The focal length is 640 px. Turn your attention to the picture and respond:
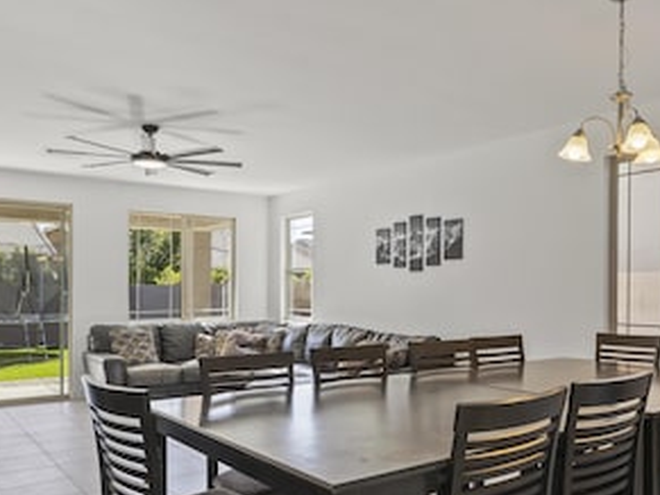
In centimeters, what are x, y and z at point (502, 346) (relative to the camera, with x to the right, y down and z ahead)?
(103, 59, 363)

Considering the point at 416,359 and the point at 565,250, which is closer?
the point at 416,359

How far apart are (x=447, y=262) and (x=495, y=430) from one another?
14.7ft

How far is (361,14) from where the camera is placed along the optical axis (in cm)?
312

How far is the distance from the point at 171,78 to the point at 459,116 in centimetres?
206

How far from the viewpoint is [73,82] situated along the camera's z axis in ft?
14.0

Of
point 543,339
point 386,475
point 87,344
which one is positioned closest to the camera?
point 386,475

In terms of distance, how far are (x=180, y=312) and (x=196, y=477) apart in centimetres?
413

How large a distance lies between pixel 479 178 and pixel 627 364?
2.54 metres

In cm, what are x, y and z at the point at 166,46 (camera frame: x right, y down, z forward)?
(-84, -105, 359)

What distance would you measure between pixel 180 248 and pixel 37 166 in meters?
1.95

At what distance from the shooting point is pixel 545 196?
497 cm

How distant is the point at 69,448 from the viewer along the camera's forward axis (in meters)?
5.20

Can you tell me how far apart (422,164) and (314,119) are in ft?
5.51

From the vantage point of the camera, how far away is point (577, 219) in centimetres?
469

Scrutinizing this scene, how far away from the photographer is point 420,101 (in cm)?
448

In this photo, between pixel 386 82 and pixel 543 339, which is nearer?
pixel 386 82

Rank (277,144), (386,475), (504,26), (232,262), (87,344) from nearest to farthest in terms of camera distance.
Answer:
(386,475)
(504,26)
(277,144)
(87,344)
(232,262)

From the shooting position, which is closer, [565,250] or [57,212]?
[565,250]

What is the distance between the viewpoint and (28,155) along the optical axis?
21.4ft

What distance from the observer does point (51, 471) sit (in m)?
4.59

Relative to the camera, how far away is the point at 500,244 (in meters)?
5.36

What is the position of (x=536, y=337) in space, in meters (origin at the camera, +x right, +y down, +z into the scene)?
(1.68, 0.73, 4.94)
